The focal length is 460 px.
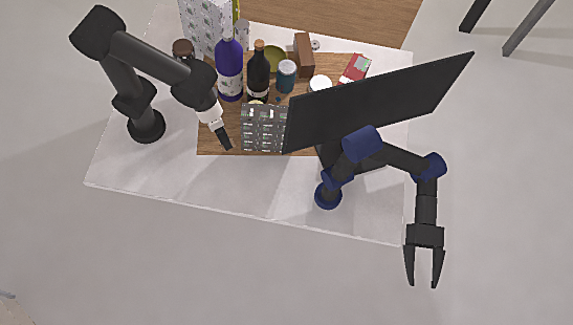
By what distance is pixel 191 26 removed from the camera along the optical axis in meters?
1.554

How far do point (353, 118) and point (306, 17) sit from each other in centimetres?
84.8

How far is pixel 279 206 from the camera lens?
57.07 inches

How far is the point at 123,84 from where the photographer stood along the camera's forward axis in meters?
1.230

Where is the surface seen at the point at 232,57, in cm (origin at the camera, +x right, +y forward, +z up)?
(-16.3, 136.4, 31.7)

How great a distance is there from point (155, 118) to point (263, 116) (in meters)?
0.384

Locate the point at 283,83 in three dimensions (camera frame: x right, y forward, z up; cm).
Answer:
(-1.1, 155.0, 27.1)

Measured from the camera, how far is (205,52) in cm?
163.9

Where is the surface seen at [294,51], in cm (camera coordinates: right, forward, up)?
(3.1, 166.9, 40.8)

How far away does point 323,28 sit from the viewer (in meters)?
2.014

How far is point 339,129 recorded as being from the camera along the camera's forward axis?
4.364 feet

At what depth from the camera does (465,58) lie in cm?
118.0

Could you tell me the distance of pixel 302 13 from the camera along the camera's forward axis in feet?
6.387

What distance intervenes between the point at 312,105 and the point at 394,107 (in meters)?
0.306

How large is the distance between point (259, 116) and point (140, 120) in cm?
37.1

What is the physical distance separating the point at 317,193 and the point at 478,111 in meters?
1.703

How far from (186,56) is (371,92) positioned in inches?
26.19

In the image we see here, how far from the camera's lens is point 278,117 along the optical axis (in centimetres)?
133.9
